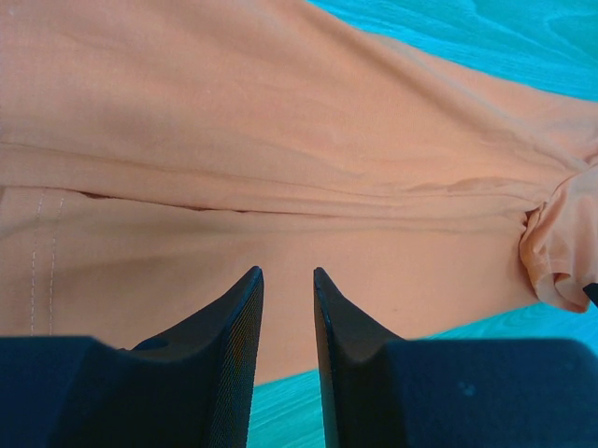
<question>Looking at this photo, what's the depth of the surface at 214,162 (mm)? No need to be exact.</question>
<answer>From where the picture was taken, the surface at 214,162 is about 181 mm away.</answer>
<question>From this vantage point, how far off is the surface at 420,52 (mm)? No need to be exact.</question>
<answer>The surface at 420,52 lies at roughly 241 mm from the camera.</answer>
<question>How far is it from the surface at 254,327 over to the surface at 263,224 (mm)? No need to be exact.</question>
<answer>The direct distance between the surface at 254,327 and the surface at 263,224 works out to 87 mm.</answer>
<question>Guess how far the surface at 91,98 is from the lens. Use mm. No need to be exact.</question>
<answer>The depth of the surface at 91,98 is 149 mm.</answer>
